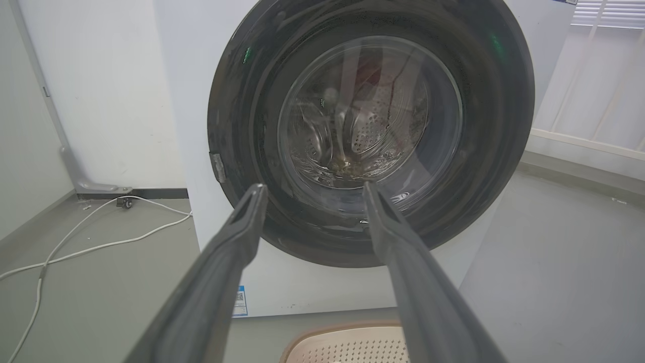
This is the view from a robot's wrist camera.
From the camera's point of view, is the spot at pixel (385, 149) or the spot at pixel (56, 295) farther away?
Answer:
the spot at pixel (56, 295)
Depth estimate for the spot at pixel (358, 324), please. A rough figure will do. Say it as you would aloud.
Answer:
four hundred eighty-two millimetres
For this image, is the basket near (347, 342) less than 1000 millimetres away from the camera? Return a boolean.
Answer:
true
Calculate the distance from the spot at pixel (358, 324) to the basket near (347, 342). A rough figure will do. Say it as you would aloud.
Answer:
forty-nine millimetres
Estimate the distance from the camera to the spot at pixel (543, 176). A rough figure will do. Say it as you would aloud.
Answer:
one thousand four hundred forty-one millimetres
Does the spot at pixel (448, 125) sit beyond the 300 millimetres mark from the camera? Return a boolean.
Answer:
true
